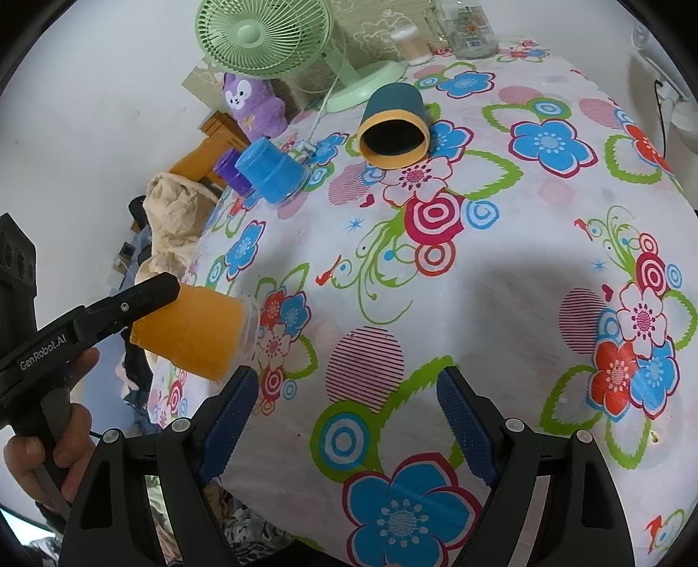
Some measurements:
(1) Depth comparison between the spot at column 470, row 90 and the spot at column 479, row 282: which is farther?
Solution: That would be the spot at column 470, row 90.
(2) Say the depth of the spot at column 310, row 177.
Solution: Somewhere near 32cm.
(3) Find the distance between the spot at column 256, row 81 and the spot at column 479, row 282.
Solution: That's roughly 59cm.
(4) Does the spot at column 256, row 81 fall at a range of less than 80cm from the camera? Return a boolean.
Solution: True
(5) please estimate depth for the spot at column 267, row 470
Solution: 18cm.
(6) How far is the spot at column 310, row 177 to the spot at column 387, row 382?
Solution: About 27cm.
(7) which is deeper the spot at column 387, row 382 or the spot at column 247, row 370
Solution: The spot at column 387, row 382.
